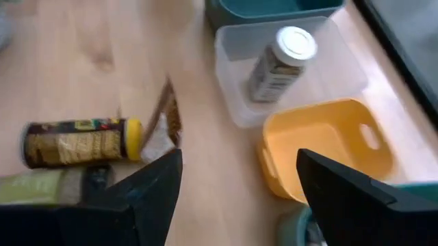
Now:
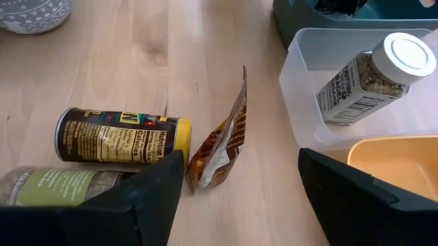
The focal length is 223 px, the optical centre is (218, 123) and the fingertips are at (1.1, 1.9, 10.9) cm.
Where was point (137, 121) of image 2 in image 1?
[92, 127]
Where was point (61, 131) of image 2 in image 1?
[25, 144]
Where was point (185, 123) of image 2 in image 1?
[134, 121]
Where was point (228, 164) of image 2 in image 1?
[173, 147]
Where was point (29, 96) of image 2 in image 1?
out of view
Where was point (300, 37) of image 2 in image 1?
[221, 35]
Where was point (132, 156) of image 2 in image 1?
[92, 155]
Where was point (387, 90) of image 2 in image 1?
[289, 71]
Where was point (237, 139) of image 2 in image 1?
[174, 126]
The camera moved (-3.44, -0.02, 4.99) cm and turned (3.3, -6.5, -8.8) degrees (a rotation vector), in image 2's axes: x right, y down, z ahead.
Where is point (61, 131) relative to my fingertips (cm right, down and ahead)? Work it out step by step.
In image 1: (25, 144)
Lens distortion: small
With the camera's turn undone = (25, 144) rotated by (-3.3, 6.5, 8.8) degrees = (63, 129)
Parallax in x = 63 - 61 = 2 px, too small to triangulate
Estimated depth ~ 17.9 cm
Right of the camera ~ -12.8 cm
Down from the camera ~ 0.6 cm
Offset = (right, down, depth) - fingertips = (-12.8, 0.6, 17.9) - (1.1, 1.9, 10.9) = (-13.9, -1.3, 7.0) cm
If I closed now, would that point be between the fingertips? no
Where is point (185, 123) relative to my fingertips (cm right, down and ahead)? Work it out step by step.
In image 1: (134, 121)
Lens distortion: small
With the camera's turn undone = (134, 121) rotated by (-3.3, 6.5, 8.8) degrees = (162, 123)
Parallax in x = 162 - 185 = -23 px
Pixels from centre = 162 - 218 = -56 px
Depth = (focal length * move right - pixels from centre * move ahead) / parallax = (223 * (-3.44) - (-56) * 4.99) / (-23) = (-767.12 - (-279.44)) / (-23) = -487.68 / (-23) = 21.2 cm
Right of the camera = (x - centre x) * depth / focal length = (185 - 218) * 21.2 / 223 = -3.1 cm
Down from the camera = (y - centre y) * depth / focal length = (123 - 123) * 21.2 / 223 = 0.0 cm
Offset = (right, down, depth) - fingertips = (-3.1, 0.0, 21.2) - (1.1, 1.9, 10.9) = (-4.2, -1.9, 10.3) cm
If I closed now, would that point be between the fingertips? no
